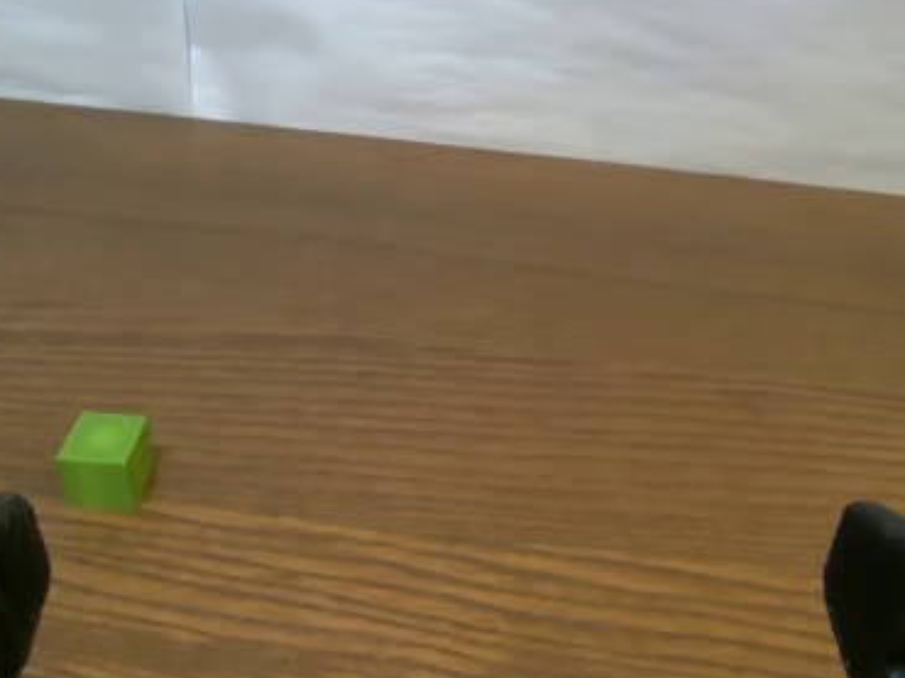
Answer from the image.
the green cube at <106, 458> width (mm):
35
